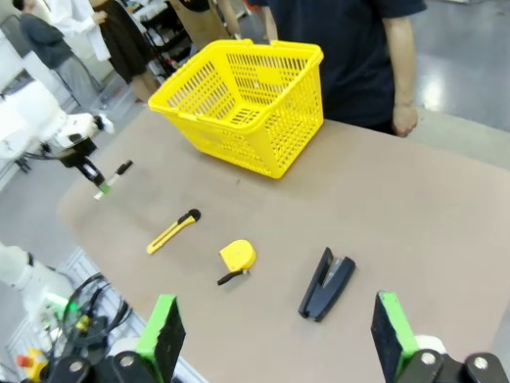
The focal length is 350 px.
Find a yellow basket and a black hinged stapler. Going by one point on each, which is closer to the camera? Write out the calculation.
Yellow basket: at (244, 100), depth ≈ 94.3 cm
Black hinged stapler: at (333, 273), depth ≈ 56.5 cm
Compare the depths: 56.5 < 94.3
Closer to the camera: black hinged stapler
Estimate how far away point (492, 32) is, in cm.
226.3
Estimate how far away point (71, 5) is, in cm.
182.3
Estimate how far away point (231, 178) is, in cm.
80.1
